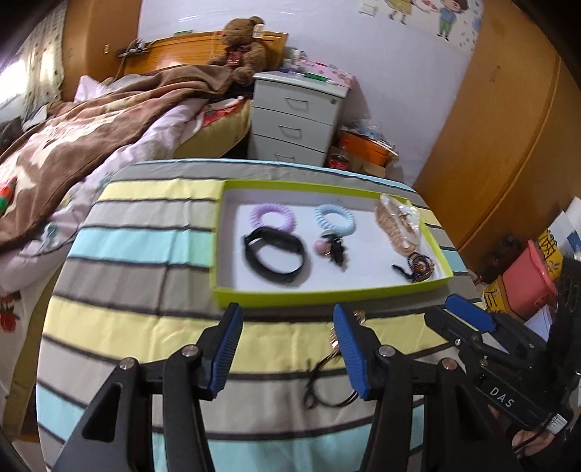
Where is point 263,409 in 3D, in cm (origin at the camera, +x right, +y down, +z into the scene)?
(-1.8, 12.3, 14.0)

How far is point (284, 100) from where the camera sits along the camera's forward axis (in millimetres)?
807

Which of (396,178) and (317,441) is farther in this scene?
(396,178)

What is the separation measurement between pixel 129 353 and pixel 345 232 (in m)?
0.27

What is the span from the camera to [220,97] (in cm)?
81.2

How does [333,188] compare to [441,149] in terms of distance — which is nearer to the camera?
[333,188]

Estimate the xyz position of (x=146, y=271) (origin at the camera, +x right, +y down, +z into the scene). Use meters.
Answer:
(-0.142, 0.021, 0.193)

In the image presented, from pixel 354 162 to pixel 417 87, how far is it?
668 millimetres

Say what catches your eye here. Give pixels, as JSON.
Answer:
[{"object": "lilac coil hair tie", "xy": [272, 218]}]

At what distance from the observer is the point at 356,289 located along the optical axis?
0.616ft

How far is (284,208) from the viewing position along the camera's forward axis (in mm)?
274

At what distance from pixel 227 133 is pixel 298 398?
3.113ft

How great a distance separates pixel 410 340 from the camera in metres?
0.20

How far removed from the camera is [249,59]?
0.77 metres

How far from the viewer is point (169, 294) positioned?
7.23 inches

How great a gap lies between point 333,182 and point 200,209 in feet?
0.71

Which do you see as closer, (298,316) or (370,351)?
(370,351)

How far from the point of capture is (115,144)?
447 mm
